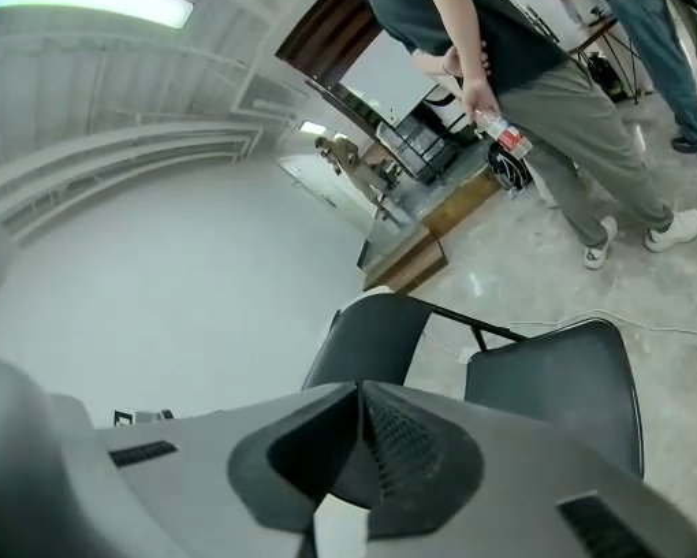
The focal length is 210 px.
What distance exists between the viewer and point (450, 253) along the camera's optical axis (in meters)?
1.792

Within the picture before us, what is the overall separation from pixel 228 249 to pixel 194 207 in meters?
0.582

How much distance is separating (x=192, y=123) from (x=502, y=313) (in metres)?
2.889

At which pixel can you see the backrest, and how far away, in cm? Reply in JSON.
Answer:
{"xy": [377, 341], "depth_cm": 43.7}

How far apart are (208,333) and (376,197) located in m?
3.537

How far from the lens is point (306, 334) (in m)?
1.658

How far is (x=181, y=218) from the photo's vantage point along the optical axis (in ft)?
4.861

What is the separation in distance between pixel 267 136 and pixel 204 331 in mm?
3361

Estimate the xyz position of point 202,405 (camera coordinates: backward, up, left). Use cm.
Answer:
(-89.9, -69.0, 80.6)

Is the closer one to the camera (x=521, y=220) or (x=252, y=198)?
(x=521, y=220)

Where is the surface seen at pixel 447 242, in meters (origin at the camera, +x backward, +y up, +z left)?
(-1.962, 0.373, -1.009)

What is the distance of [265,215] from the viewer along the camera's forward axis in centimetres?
224.6

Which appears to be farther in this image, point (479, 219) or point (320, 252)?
point (320, 252)

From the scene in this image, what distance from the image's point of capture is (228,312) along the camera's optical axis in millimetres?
1343

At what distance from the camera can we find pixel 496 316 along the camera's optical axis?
980 millimetres

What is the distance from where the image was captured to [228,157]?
96.19 inches

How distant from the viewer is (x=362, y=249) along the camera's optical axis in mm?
3251

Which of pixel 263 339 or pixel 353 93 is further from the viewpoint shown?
pixel 353 93

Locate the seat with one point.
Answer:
[562, 376]
